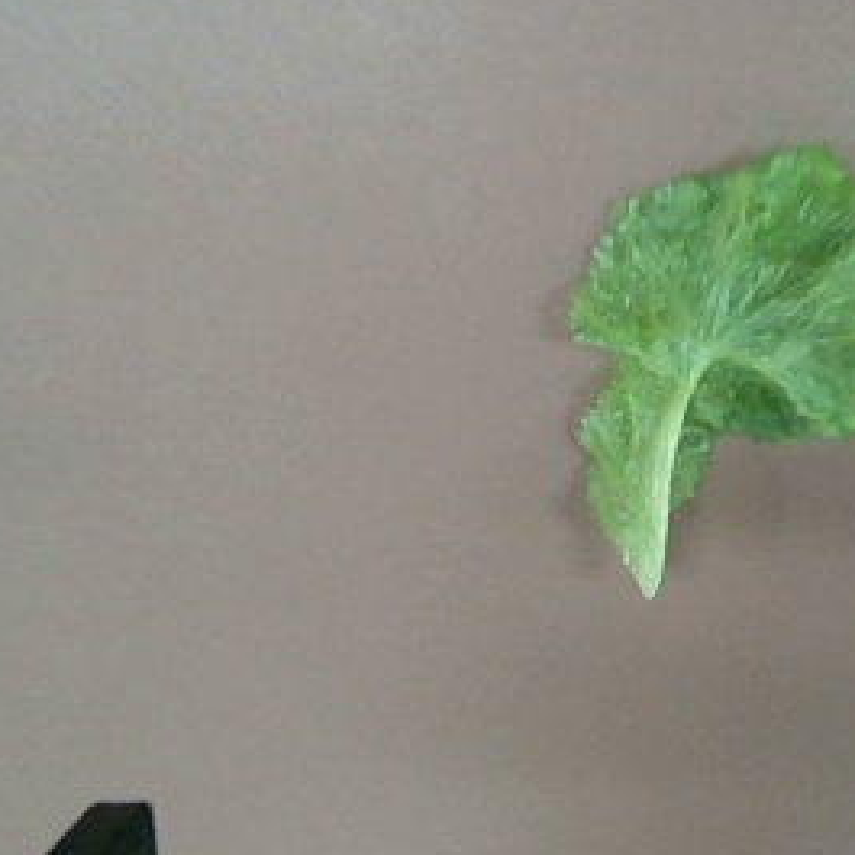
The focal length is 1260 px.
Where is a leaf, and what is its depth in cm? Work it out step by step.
Pixel: (743, 314)
Edge pixels: (627, 201), (794, 438)
Span in the image = √((794 - 627)² + (438 - 201)²) = 290 px
True span ≈ 10.9 cm
Depth = focal length · true span / span in the image = 1260 · 10.9 / 290 = 47.4 cm
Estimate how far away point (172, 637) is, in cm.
50.6
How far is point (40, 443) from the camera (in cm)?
48.4
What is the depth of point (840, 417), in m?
0.46
